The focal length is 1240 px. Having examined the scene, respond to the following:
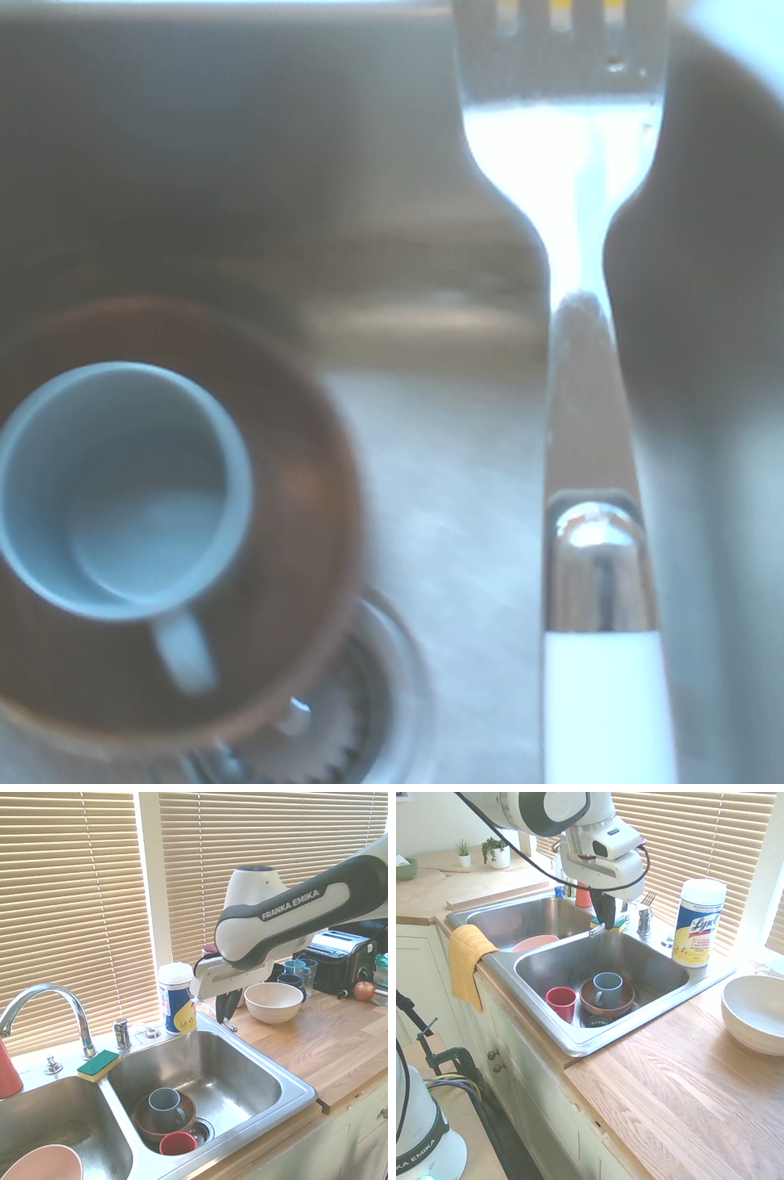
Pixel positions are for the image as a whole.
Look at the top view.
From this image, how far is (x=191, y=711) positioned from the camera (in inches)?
17.92

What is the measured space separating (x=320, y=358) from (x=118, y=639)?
14.3cm

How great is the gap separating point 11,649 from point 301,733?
11.6 centimetres

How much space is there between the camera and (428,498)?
511 mm

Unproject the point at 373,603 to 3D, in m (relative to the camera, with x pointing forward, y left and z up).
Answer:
(0.499, 0.007, -0.085)

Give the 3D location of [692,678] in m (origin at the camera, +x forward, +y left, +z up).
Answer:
(0.480, -0.114, -0.109)

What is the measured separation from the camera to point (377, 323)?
0.532 meters

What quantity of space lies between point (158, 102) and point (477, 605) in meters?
0.229

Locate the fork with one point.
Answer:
(590, 400)

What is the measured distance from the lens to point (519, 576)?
0.502 metres

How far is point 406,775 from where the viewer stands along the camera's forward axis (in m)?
0.481

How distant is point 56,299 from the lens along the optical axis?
0.533m

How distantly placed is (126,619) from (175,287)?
6.95 inches

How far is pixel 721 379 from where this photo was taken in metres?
0.464

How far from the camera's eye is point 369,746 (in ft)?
1.593
